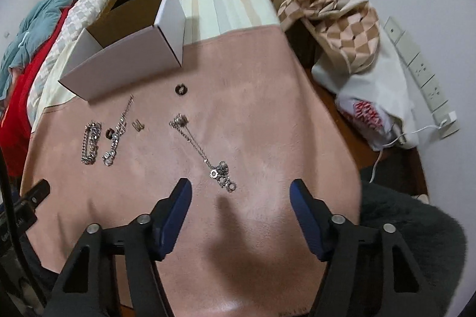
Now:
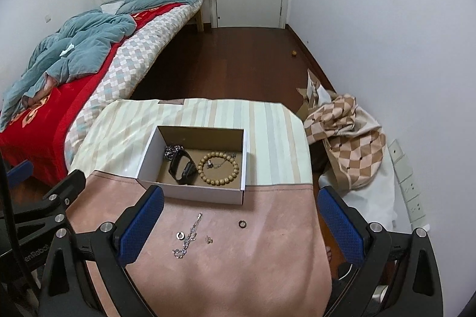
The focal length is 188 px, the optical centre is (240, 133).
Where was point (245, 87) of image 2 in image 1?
hidden
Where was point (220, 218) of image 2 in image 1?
[154, 92]
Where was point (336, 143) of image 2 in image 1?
[322, 28]
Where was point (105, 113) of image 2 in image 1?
[58, 60]
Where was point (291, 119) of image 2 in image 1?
out of view
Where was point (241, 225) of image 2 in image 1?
[180, 91]
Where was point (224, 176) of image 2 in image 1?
hidden
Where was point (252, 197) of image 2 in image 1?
[195, 54]
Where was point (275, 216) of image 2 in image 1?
[230, 68]
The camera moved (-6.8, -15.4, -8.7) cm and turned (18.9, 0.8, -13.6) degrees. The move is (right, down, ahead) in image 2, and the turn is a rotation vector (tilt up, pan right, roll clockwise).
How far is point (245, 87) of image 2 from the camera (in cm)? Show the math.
Match in image 1: hidden, so can't triangulate
Depth ≈ 128.5 cm
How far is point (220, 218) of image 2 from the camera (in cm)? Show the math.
Match in image 1: (154, 92)
Lens distortion: too large to triangulate
Depth ≈ 30.5 cm
